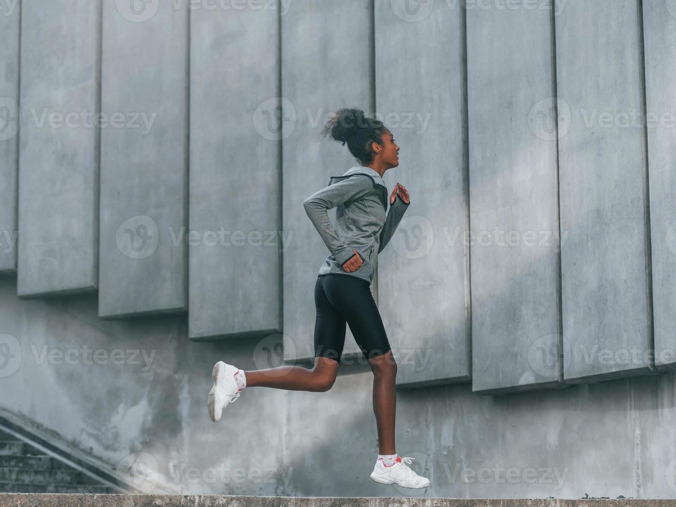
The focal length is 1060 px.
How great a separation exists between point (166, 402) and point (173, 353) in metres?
0.51

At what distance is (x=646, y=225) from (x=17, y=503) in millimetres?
5089

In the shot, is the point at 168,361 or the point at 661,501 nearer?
the point at 661,501

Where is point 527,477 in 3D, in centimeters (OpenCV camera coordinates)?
(156, 184, 874)

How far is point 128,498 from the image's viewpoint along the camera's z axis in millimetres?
4789

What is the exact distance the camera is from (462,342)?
914 centimetres

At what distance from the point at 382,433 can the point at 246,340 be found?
17.0ft

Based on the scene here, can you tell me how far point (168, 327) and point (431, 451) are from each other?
3328 mm

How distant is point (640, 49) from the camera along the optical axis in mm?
8106

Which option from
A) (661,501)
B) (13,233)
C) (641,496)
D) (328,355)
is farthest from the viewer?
(13,233)

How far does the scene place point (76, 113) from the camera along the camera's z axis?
11.7 metres

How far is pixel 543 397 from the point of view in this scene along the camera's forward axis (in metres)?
8.87

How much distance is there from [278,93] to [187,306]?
2346 mm

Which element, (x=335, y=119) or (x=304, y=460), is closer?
(x=335, y=119)

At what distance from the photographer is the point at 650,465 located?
800 centimetres

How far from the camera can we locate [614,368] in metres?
8.02

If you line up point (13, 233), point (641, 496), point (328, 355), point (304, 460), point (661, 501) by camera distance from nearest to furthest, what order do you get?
point (661, 501), point (328, 355), point (641, 496), point (304, 460), point (13, 233)

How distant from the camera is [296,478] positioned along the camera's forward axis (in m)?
10.2

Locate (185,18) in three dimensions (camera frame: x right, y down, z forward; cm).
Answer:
(-159, -245, 1113)

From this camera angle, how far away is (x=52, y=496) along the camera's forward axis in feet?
15.6

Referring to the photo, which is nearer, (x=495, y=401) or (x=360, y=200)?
(x=360, y=200)

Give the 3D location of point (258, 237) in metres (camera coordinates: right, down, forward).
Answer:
(-0.77, -0.16, 10.37)

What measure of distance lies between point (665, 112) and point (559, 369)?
216cm
